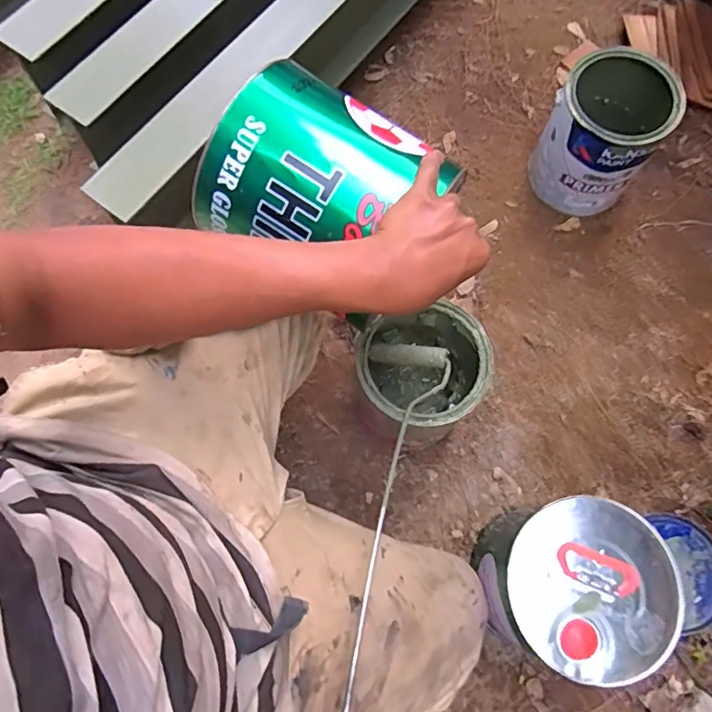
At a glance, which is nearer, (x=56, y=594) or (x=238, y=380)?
(x=56, y=594)

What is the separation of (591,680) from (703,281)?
0.664m

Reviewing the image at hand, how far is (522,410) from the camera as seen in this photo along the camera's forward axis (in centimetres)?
85.1

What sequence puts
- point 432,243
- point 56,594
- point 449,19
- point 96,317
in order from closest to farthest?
point 56,594, point 96,317, point 432,243, point 449,19

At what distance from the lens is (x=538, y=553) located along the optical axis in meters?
0.603

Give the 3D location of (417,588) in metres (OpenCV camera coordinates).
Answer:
(0.067, 0.253, 0.605)

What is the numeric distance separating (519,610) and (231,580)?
1.037 feet

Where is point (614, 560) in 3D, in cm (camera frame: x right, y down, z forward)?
(28.0, 22.2, 60.2)

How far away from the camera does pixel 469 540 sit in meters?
0.784

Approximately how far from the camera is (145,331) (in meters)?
0.363

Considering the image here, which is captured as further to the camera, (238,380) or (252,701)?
(238,380)

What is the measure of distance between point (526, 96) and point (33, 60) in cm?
80.6

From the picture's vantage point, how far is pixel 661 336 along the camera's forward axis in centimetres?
88.8

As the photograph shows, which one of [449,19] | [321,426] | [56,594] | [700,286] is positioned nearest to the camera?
[56,594]

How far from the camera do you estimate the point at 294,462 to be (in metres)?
0.815

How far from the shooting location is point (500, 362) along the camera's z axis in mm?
873

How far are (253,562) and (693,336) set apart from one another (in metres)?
0.777

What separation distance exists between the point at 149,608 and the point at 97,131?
0.615 meters

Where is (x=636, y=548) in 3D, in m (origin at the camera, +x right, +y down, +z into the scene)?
(0.307, 0.210, 0.608)

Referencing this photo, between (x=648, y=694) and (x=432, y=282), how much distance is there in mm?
663

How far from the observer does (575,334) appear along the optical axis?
88.8 centimetres

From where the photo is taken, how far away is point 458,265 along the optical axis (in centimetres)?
43.8

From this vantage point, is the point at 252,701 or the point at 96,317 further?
the point at 252,701
